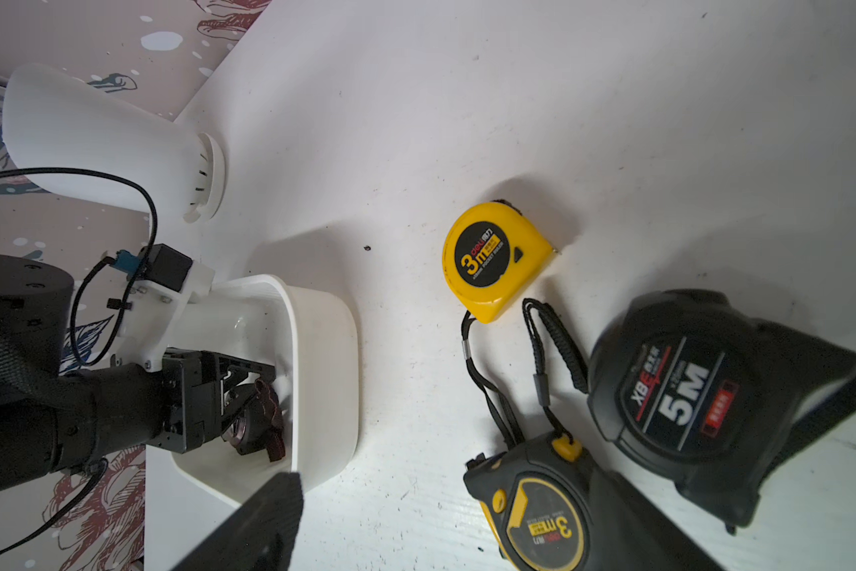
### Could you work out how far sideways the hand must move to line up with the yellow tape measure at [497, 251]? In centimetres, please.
Right 3 centimetres

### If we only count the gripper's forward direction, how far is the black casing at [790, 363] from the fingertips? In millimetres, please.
About 29 millimetres

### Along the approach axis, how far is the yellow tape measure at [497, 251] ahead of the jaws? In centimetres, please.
About 12 centimetres

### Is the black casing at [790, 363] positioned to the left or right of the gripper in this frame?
Right

